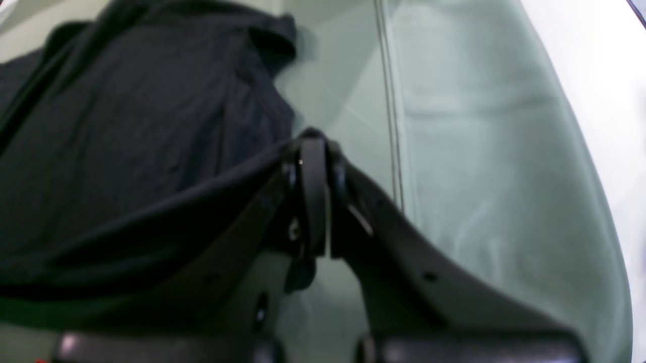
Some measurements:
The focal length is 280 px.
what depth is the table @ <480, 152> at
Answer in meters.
Roughly 0.271 meters.
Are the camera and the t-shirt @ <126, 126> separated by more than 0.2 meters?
Yep.
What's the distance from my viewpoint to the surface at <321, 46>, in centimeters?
Roughly 35.1 centimeters.
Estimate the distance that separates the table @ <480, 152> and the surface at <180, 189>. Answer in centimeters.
Roughly 31.6 centimeters.
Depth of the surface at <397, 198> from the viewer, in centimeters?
Roughly 26.7 centimeters.
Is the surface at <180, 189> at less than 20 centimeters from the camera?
Nope.
